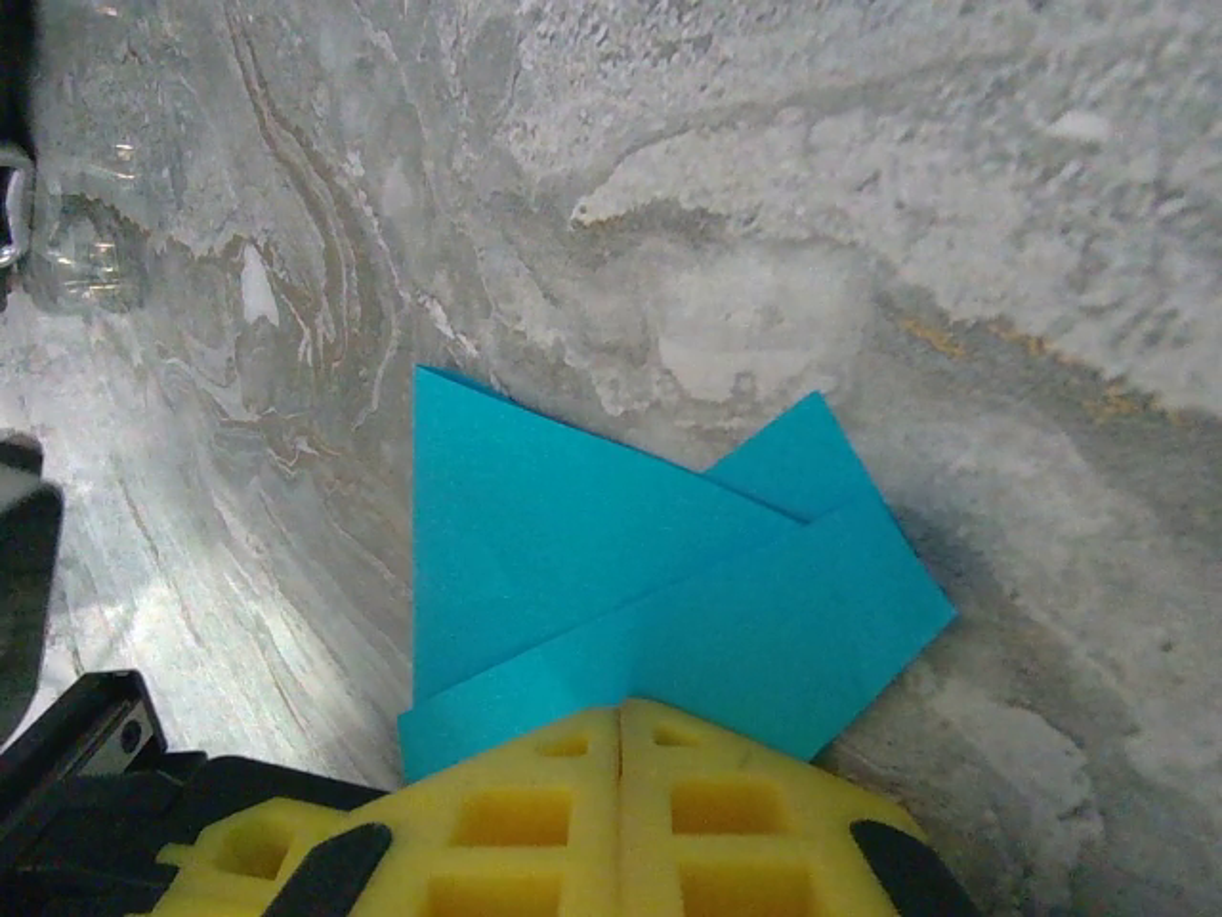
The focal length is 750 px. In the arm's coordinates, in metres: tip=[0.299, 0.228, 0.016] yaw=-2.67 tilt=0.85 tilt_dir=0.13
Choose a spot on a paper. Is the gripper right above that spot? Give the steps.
Paper: pixel (632, 575)
Going straight down, the gripper lands at: (640, 731)
Error right in the picture ≈ 0.001 m
Error up in the picture ≈ 0.022 m
Picture right, in the arm's axes = (cos(yaw), sin(yaw)) = (cos(-2.67), sin(-2.67)) = (-0.891, -0.454)
Picture up, in the arm's axes = (-sin(yaw), cos(yaw)) = (0.454, -0.891)
Move = error right * picture right + error up * picture up = 0.001 * (-0.891, -0.454) + 0.022 * (0.454, -0.891) = (0.009, -0.020) m
New position = tip + move = (0.299, 0.228) + (0.009, -0.020) = (0.308, 0.208) m
Distance to move = sqrt(0.009^2 + (-0.020)^2) = 0.022 m
Lined up (within 0.02 m)? 0.022 >= 0.02, so no
